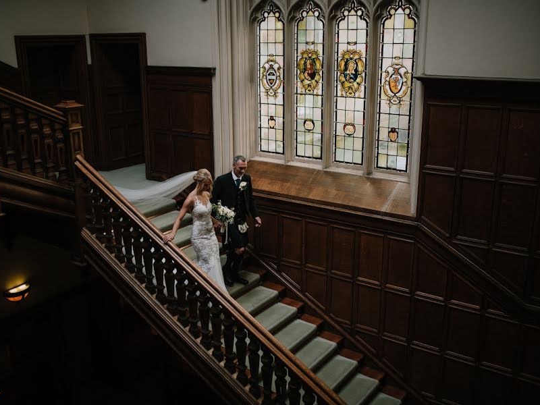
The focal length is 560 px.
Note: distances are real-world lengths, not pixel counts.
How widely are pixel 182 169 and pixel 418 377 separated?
15.4 feet

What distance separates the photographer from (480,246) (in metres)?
6.83

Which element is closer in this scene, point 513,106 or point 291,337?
point 513,106

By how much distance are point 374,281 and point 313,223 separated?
1167 millimetres

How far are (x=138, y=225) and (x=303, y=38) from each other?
12.7 ft

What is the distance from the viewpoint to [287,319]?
7.89 m

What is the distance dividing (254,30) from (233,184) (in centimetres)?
269

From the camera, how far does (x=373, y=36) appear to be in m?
7.51

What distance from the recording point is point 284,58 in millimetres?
8346

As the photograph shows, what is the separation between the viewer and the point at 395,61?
295 inches

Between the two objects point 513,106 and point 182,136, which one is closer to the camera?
point 513,106

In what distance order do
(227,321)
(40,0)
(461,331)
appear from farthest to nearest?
(40,0)
(461,331)
(227,321)

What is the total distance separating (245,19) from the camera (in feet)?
27.6

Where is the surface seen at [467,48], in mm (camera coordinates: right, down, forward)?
(2265, -1762, 6482)

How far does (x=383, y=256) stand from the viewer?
7.53 m

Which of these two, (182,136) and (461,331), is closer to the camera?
(461,331)

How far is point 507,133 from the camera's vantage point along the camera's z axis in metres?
6.38

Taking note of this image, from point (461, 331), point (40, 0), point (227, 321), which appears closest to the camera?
point (227, 321)

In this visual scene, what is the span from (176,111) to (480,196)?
4.73 m

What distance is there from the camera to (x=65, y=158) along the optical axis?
20.6ft

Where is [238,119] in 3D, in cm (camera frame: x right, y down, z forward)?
(-48, -126, 860)

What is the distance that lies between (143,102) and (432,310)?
216 inches

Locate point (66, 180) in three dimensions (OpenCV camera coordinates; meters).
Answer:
(-2.28, -0.25, 6.28)
